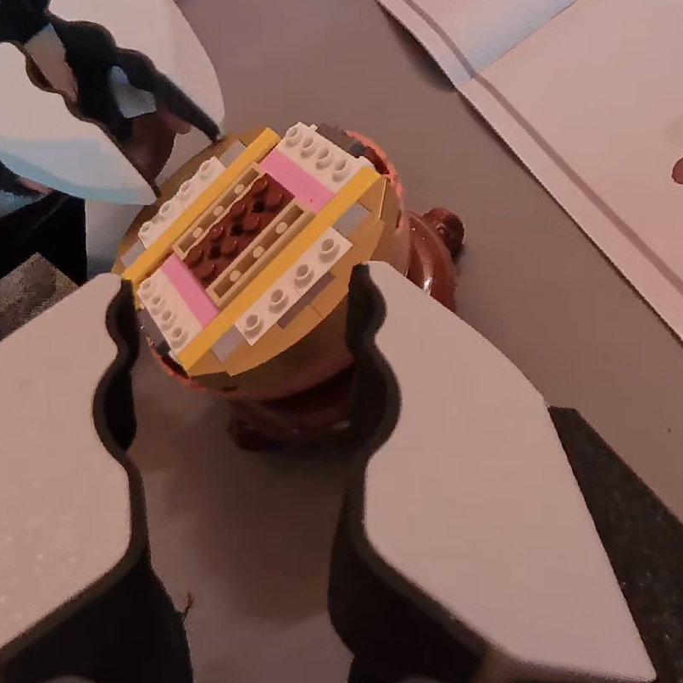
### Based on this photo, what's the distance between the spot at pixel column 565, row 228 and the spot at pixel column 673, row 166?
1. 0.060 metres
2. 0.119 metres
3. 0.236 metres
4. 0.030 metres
4

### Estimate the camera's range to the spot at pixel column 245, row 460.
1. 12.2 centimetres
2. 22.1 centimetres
2

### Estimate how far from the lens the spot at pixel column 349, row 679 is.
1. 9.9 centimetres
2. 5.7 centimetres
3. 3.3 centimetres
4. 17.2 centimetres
4

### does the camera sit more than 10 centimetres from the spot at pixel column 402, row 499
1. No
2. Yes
1

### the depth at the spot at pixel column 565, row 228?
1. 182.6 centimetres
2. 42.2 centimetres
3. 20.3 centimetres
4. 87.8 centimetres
3

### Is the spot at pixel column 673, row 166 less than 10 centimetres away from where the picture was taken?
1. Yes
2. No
2

